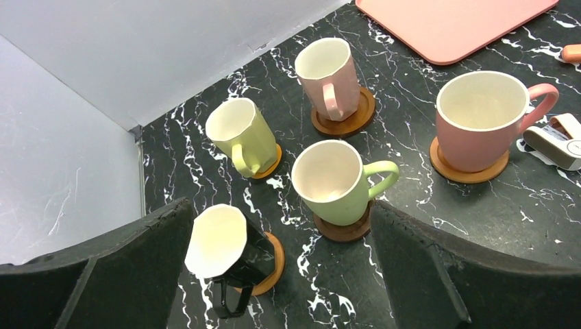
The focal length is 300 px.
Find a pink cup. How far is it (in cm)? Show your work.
Pixel: (485, 97)
Endpoints: (456, 77), (515, 139)
Span in the image = √((515 - 456)² + (139 - 77)²) = 86 px
Physical span ≈ 8.9 cm
Distance = focal length × physical span / span in the image = 300 × 8.9 / 86 = 31.0 cm
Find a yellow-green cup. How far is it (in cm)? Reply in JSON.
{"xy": [329, 174], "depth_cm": 37.7}
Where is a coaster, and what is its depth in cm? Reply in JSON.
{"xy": [340, 129], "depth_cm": 48.1}
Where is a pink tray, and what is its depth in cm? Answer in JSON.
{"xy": [447, 27], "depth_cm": 51.6}
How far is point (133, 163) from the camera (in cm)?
68.2
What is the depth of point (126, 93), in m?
0.69
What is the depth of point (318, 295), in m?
0.37
